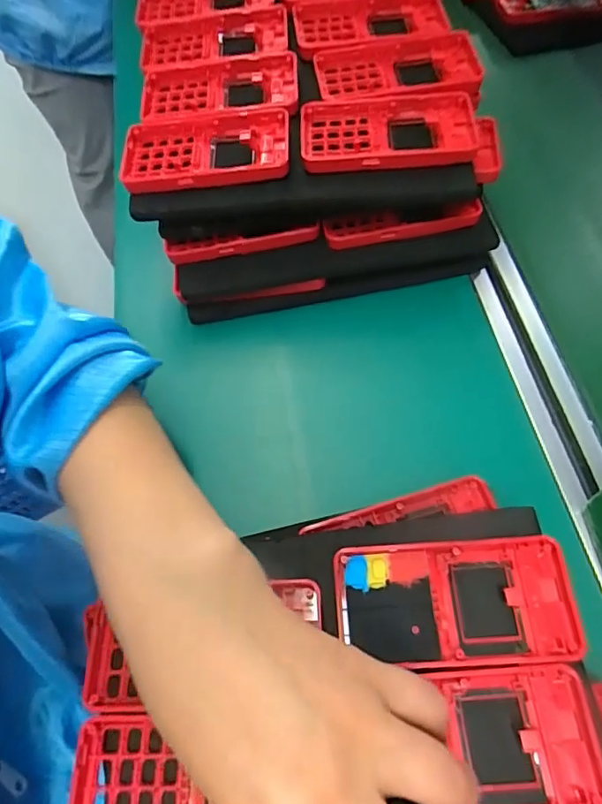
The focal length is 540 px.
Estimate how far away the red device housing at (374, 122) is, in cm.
39.6
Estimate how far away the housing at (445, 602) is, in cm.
28.8
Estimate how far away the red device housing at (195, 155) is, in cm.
39.5
